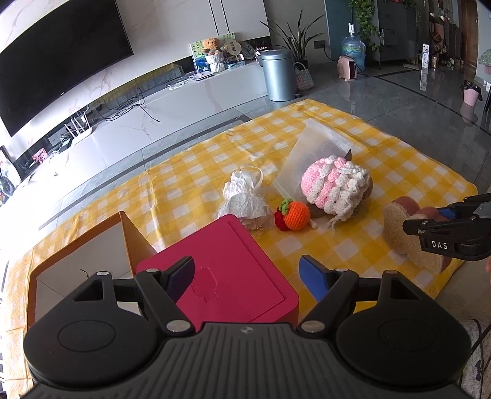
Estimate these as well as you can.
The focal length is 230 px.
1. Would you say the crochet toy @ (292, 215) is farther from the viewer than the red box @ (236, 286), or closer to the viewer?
farther
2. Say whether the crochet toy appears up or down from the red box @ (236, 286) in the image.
up
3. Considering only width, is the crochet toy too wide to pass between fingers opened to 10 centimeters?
no
